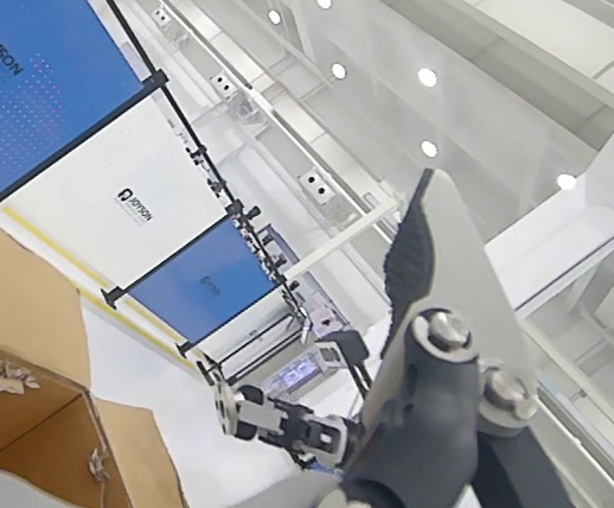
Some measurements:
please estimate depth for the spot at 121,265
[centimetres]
372.1 centimetres or so.

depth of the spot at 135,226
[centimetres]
The camera is 348.0 centimetres from the spot at 135,226.

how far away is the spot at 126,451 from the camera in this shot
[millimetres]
The spot at 126,451 sits about 618 millimetres away.

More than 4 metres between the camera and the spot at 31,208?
nope

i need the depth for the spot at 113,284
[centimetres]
I'd estimate 384.2 centimetres.

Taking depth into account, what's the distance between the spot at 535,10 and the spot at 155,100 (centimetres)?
Roughly 702.7 centimetres.

